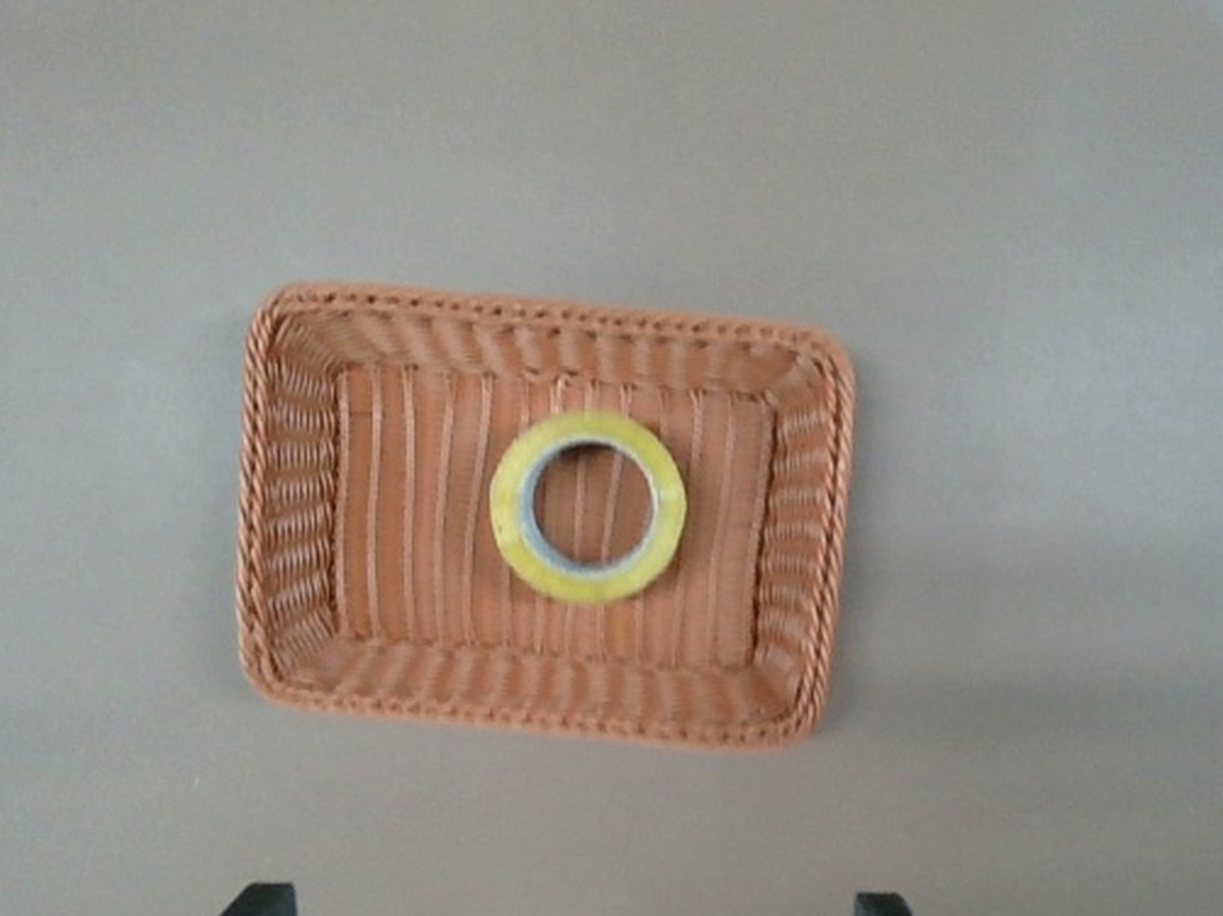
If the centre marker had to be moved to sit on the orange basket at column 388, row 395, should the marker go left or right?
left
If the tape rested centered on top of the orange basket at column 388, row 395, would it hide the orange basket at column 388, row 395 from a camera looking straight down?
no
